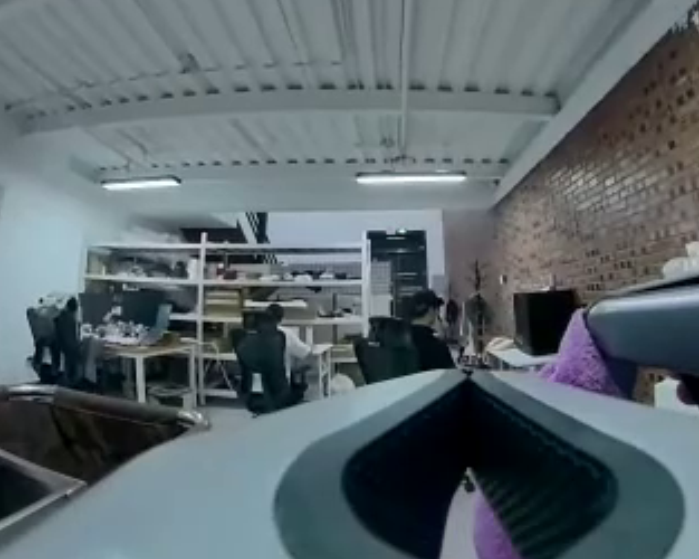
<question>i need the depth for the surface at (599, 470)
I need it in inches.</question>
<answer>Approximately 2.2in.</answer>
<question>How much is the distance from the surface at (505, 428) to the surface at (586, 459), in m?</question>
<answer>Approximately 0.030m.</answer>
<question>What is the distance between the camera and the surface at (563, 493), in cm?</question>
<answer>Approximately 6.9cm.</answer>
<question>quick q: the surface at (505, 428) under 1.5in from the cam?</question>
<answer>No.</answer>
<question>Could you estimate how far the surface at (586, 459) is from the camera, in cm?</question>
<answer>Approximately 6.1cm.</answer>
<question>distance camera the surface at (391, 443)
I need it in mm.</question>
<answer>Approximately 86mm.</answer>
